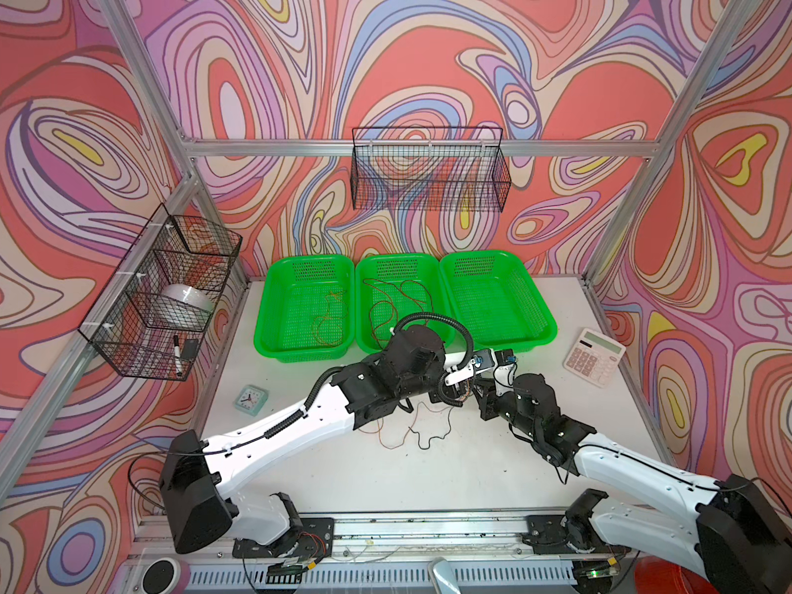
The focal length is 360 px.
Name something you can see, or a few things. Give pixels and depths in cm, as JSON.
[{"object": "grey round speaker", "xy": [162, 575], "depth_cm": 65.8}, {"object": "small green alarm clock", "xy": [251, 399], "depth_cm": 91.9}]
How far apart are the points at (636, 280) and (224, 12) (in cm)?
119.8
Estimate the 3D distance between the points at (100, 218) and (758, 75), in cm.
127.2
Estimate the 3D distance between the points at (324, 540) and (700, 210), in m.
1.082
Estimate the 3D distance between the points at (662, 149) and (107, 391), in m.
1.370
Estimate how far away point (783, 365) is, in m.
0.638
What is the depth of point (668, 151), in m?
0.923
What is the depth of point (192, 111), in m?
0.862
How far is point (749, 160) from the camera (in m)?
0.705
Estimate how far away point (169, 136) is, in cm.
86.9
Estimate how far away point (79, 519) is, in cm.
61.8
